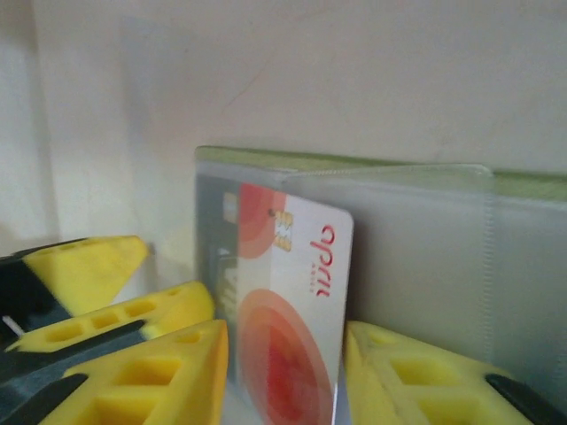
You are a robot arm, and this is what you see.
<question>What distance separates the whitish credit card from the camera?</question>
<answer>4.2 inches.</answer>
